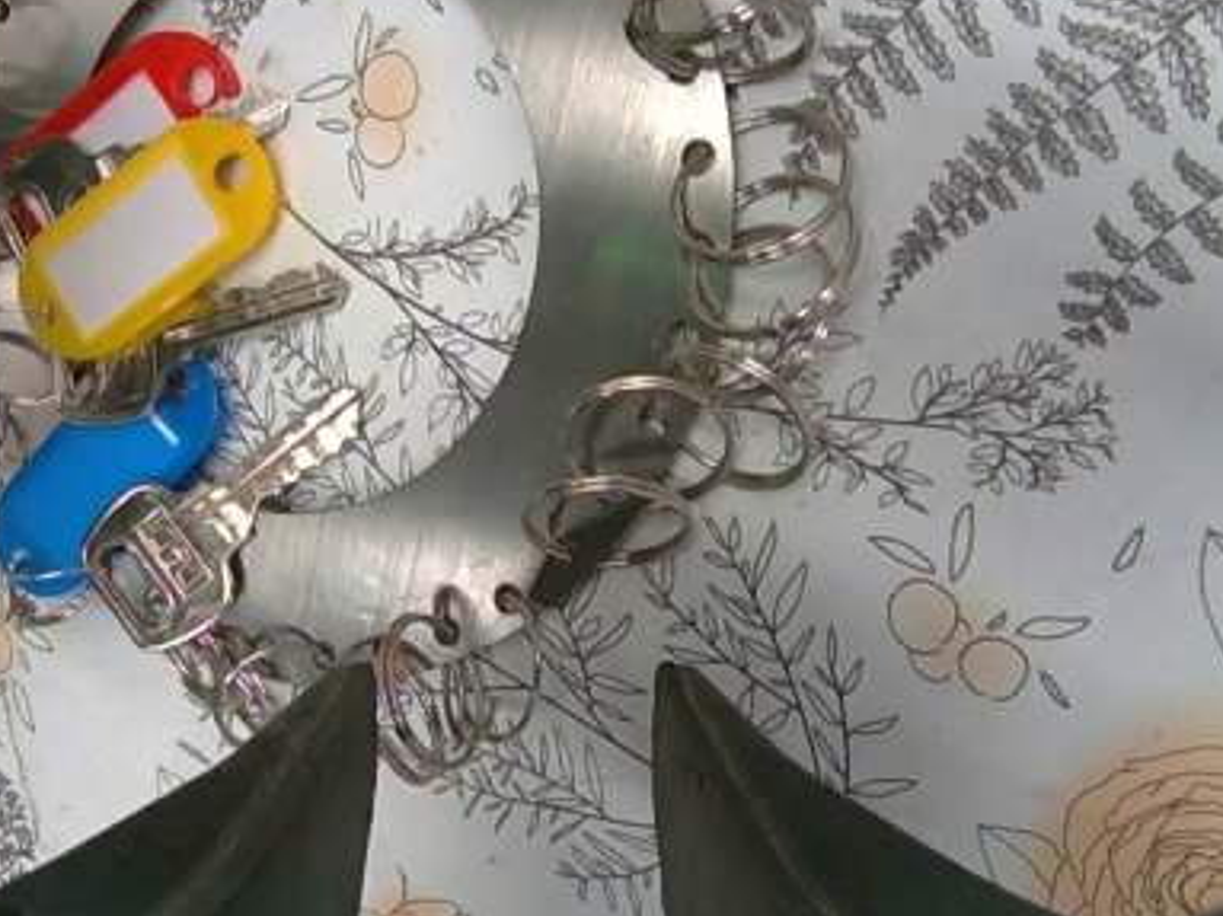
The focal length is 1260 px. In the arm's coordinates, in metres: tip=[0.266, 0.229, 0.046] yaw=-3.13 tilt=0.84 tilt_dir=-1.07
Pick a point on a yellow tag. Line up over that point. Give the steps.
Yellow tag: at (189, 205)
Going straight down, the gripper lands at: (622, 632)
Gap right in the image ≈ -0.068 m
Gap up in the image ≈ 0.062 m
Image right, in the arm's axes = (cos(yaw), sin(yaw)) = (cos(-3.13), sin(-3.13)) = (-1.000, -0.012)
Image up, in the arm's axes = (-sin(yaw), cos(yaw)) = (0.012, -1.000)
Move = gap right × image right + gap up × image up = -0.068 × (-1.000, -0.012) + 0.062 × (0.012, -1.000) = (0.069, -0.061) m
Target = tip + move = (0.266, 0.229) + (0.069, -0.061) = (0.335, 0.168) m
Distance to move = √(0.069² + (-0.061)²) = 0.092 m
Lined up before moving (within 0.02 m)? 0.092 ≥ 0.02, so no
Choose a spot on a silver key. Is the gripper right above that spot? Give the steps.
Silver key: at (161, 550)
Going straight down, the gripper lands at: (622, 632)
Gap right in the image ≈ -0.075 m
Gap up in the image ≈ 0.008 m
Image right, in the arm's axes = (cos(yaw), sin(yaw)) = (cos(-3.13), sin(-3.13)) = (-1.000, -0.012)
Image up, in the arm's axes = (-sin(yaw), cos(yaw)) = (0.012, -1.000)
Move = gap right × image right + gap up × image up = -0.075 × (-1.000, -0.012) + 0.008 × (0.012, -1.000) = (0.075, -0.007) m
Target = tip + move = (0.266, 0.229) + (0.075, -0.007) = (0.341, 0.222) m
Distance to move = √(0.075² + (-0.007)²) = 0.075 m
Lined up (within 0.02 m)? 0.075 ≥ 0.02, so no
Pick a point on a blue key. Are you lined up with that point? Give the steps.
Blue key: at (84, 467)
Going straight down, the gripper lands at: (622, 632)
Gap right in the image ≈ -0.088 m
Gap up in the image ≈ 0.021 m
Image right, in the arm's axes = (cos(yaw), sin(yaw)) = (cos(-3.13), sin(-3.13)) = (-1.000, -0.012)
Image up, in the arm's axes = (-sin(yaw), cos(yaw)) = (0.012, -1.000)
Move = gap right × image right + gap up × image up = -0.088 × (-1.000, -0.012) + 0.021 × (0.012, -1.000) = (0.088, -0.020) m
Target = tip + move = (0.266, 0.229) + (0.088, -0.020) = (0.354, 0.209) m
Distance to move = √(0.088² + (-0.020)²) = 0.090 m
Lined up (within 0.02 m)? 0.090 ≥ 0.02, so no
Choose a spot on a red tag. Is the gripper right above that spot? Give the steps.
Red tag: at (142, 94)
Going straight down, the gripper lands at: (622, 632)
Gap right in the image ≈ -0.079 m
Gap up in the image ≈ 0.079 m
Image right, in the arm's axes = (cos(yaw), sin(yaw)) = (cos(-3.13), sin(-3.13)) = (-1.000, -0.012)
Image up, in the arm's axes = (-sin(yaw), cos(yaw)) = (0.012, -1.000)
Move = gap right × image right + gap up × image up = -0.079 × (-1.000, -0.012) + 0.079 × (0.012, -1.000) = (0.080, -0.078) m
Target = tip + move = (0.266, 0.229) + (0.080, -0.078) = (0.346, 0.151) m
Distance to move = √(0.080² + (-0.078)²) = 0.112 m
Lined up (within 0.02 m)? 0.112 ≥ 0.02, so no
